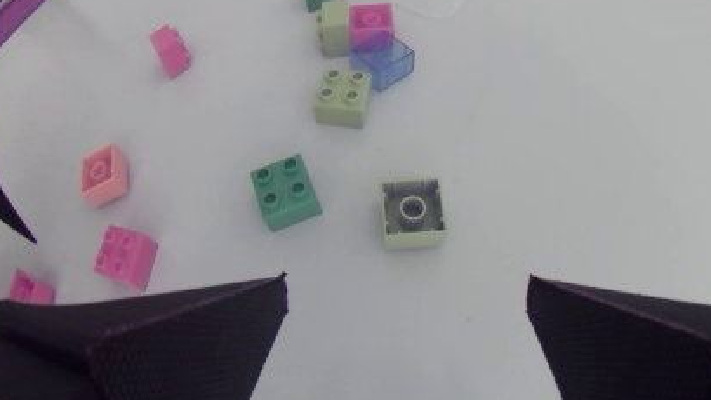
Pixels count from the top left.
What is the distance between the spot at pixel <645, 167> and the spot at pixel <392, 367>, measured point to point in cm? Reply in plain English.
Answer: The estimated distance from the spot at pixel <392, 367> to the spot at pixel <645, 167> is 21.2 centimeters.
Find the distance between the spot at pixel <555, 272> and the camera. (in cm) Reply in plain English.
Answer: Seen from the camera, the spot at pixel <555, 272> lies at a depth of 19.6 centimeters.
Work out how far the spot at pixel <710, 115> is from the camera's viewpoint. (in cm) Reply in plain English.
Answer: The distance between the lens and the spot at pixel <710, 115> is 23.2 centimeters.
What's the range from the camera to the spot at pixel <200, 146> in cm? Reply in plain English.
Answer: Along the camera's viewing axis, the spot at pixel <200, 146> is 25.5 centimeters out.
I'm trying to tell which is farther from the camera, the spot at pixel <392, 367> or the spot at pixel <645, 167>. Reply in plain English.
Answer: For the spot at pixel <392, 367> versus the spot at pixel <645, 167>, the deeper object is the spot at pixel <645, 167>.
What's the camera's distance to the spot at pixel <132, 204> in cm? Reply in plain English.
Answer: The range from the camera to the spot at pixel <132, 204> is 24.1 centimeters.
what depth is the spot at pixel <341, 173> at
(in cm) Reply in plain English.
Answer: The spot at pixel <341, 173> sits 23.6 centimeters from the camera.
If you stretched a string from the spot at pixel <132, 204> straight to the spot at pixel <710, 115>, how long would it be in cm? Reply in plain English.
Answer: The segment joining the spot at pixel <132, 204> and the spot at pixel <710, 115> has a length of 46.0 centimeters.
